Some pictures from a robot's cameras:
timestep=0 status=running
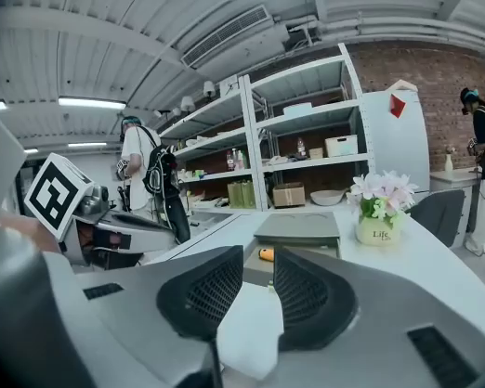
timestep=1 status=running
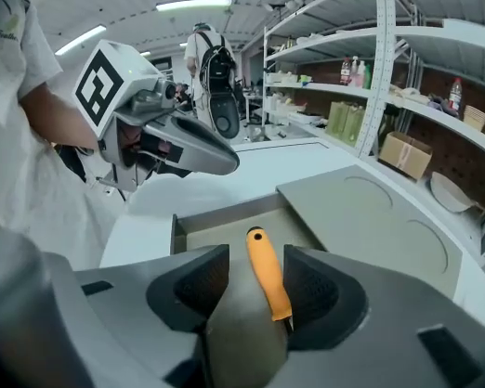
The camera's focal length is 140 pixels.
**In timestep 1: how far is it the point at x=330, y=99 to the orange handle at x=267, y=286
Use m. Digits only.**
2.04

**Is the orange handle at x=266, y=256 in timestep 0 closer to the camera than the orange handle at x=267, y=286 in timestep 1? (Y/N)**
N

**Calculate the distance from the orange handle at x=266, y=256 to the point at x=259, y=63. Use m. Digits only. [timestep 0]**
2.28

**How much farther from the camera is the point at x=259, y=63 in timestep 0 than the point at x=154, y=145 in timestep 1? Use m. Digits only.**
1.34

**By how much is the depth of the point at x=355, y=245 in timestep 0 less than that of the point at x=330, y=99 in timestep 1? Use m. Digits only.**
1.02

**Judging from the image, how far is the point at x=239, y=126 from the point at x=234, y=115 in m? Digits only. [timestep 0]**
0.20

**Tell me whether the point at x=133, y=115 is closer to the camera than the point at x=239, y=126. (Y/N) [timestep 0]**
N

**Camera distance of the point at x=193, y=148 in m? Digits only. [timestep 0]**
1.73

